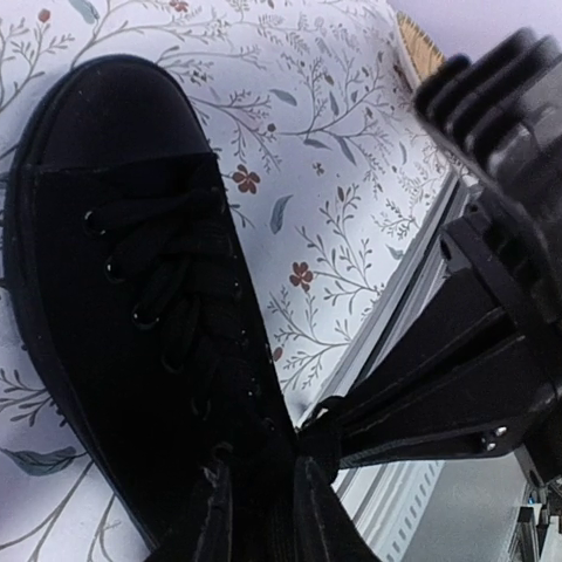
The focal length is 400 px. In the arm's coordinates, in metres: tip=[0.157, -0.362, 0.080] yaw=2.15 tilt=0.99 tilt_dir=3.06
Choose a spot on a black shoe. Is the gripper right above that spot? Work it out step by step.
Black shoe: at (125, 293)
Spot straight below the gripper: (237, 471)
Error right in the image: about -0.024 m
Error up in the image: about 0.051 m
Image right, in the arm's axes = (cos(yaw), sin(yaw)) = (cos(2.15), sin(2.15)) = (-0.547, 0.837)
Image up, in the arm's axes = (-sin(yaw), cos(yaw)) = (-0.837, -0.547)
Move = error right * image right + error up * image up = -0.024 * (-0.547, 0.837) + 0.051 * (-0.837, -0.547) = (-0.030, -0.048) m
Goal = tip + move = (0.157, -0.362) + (-0.030, -0.048) = (0.127, -0.410) m
Length of the move = sqrt((-0.030)^2 + (-0.048)^2) = 0.057 m
Lined up (within 0.02 m)? 0.057 >= 0.02, so no
